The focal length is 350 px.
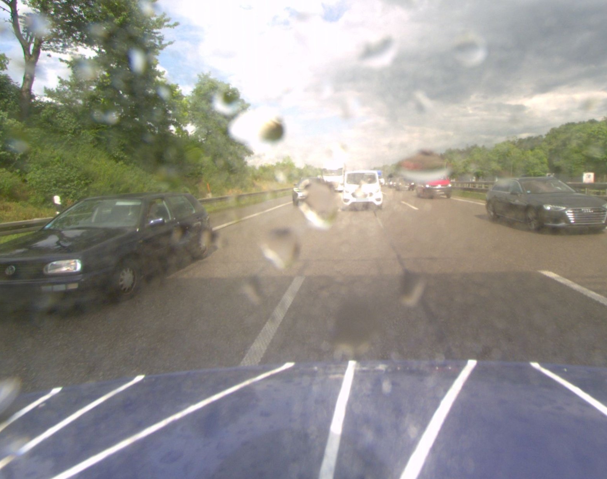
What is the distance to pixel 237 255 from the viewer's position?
852cm

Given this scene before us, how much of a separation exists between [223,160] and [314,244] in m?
27.2

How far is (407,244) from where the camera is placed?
8.69m

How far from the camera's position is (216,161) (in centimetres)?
3383

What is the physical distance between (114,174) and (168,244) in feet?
47.3

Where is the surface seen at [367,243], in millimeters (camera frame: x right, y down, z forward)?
(1708, 83, 9031)

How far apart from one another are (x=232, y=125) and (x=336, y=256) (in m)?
32.3

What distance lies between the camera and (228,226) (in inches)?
554

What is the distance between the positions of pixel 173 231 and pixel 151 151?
77.8ft

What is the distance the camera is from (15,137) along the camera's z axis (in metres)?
14.6

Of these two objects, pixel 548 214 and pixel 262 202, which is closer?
pixel 548 214

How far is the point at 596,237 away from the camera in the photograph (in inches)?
313

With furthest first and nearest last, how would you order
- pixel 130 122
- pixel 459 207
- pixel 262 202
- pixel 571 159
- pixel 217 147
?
1. pixel 571 159
2. pixel 217 147
3. pixel 262 202
4. pixel 130 122
5. pixel 459 207

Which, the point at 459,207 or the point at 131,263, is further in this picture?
the point at 459,207

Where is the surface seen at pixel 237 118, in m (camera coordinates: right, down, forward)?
(-7.40, -14.19, 41.22)

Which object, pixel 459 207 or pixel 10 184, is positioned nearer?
pixel 10 184

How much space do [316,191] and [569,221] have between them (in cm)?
1510

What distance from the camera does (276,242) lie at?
1009cm

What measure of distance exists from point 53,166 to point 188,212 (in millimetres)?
11947

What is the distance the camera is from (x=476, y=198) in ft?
70.4

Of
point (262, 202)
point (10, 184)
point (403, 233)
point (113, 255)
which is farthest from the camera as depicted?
point (262, 202)

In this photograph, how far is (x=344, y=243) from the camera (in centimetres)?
915

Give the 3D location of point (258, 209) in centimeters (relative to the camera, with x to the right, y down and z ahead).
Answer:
(-248, -188, 2176)
